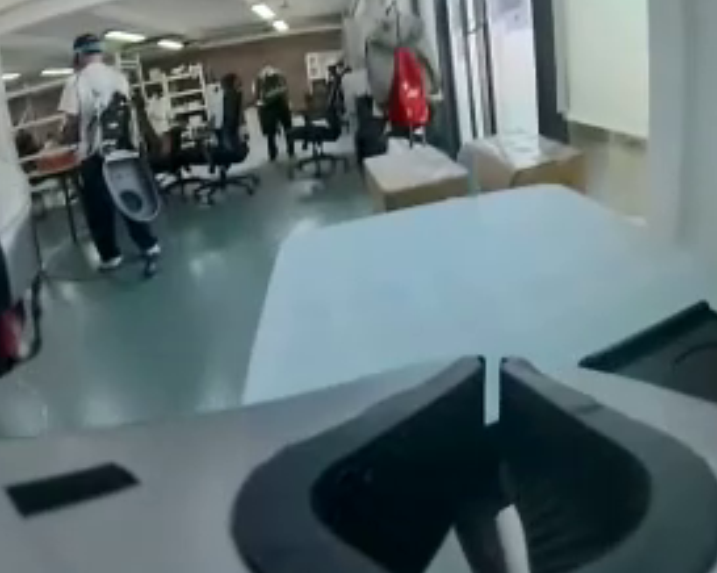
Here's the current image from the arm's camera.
From the lens, pixel [455, 77] is about 2.65 metres away.
Depth-wise, of pixel [505, 298] and pixel [177, 90], the nearer is pixel [505, 298].
Seen from the camera, of pixel [156, 382] and pixel [468, 340] the further one is pixel [156, 382].
Judging by eye, pixel [492, 48] is 1.97 metres from the camera.
In this image, the depth of pixel [432, 51] is roughly 2.74 metres.
Pixel [156, 382] and pixel [177, 90] are 4.07 metres apart.
